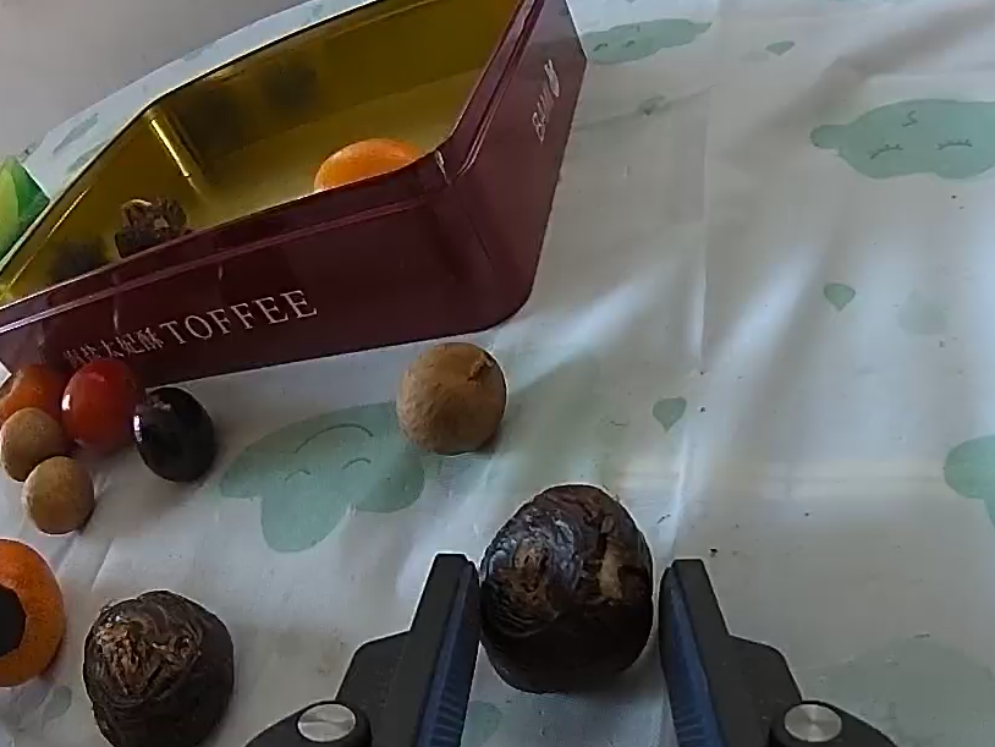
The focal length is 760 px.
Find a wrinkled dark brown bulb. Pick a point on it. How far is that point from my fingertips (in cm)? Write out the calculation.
Where the fingertips would meet: at (576, 600), depth ≈ 12.9 cm
Wrinkled dark brown bulb: at (569, 607), depth ≈ 11.2 cm
Ahead = object depth - fingertip depth = 11.2 - 12.9 = -1.7 cm
Right of the fingertips ≈ -0.1 cm
Down from the fingertips ≈ -0.4 cm
Total distance = sqrt(ahead^2 + right^2 + down^2) = sqrt((-1.7)^2 + (-0.1)^2 + (-0.4)^2) = 1.7 cm
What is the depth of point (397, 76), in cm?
33.4
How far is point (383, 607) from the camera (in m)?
0.15
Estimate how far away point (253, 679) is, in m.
0.15
